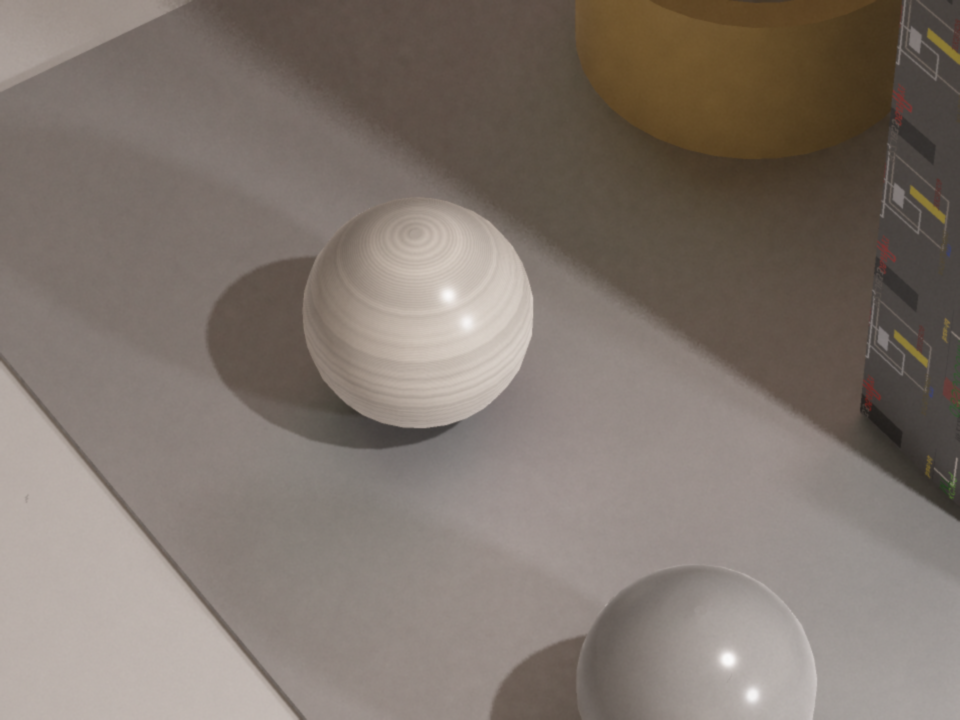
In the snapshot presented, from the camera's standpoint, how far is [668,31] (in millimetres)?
1015

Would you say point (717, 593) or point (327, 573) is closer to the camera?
point (717, 593)

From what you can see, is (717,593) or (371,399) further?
(371,399)

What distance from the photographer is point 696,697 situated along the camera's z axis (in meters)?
0.87

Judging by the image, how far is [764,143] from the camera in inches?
40.80

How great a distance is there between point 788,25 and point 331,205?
12.9 cm

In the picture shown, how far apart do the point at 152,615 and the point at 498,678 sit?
8.6 centimetres

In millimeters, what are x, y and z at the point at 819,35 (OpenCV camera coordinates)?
(87, -83, 1009)

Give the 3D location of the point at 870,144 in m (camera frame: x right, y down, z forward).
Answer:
(0.104, -0.057, 1.044)

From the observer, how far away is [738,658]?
86.8 centimetres

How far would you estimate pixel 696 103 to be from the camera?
40.52 inches

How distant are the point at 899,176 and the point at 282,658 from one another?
0.18 meters

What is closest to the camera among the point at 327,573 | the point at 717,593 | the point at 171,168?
the point at 717,593

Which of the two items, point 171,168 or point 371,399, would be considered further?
point 171,168

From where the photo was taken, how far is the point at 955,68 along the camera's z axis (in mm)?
870

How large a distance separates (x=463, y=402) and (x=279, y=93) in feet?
0.47

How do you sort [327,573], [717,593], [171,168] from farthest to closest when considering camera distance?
[171,168] → [327,573] → [717,593]

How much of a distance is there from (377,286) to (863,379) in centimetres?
12.5

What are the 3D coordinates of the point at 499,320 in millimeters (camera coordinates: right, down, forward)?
(5, -10, 947)

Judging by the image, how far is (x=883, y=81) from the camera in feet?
3.41

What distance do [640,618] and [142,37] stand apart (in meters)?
0.28

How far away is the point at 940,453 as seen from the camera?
957 mm

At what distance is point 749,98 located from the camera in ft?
3.36
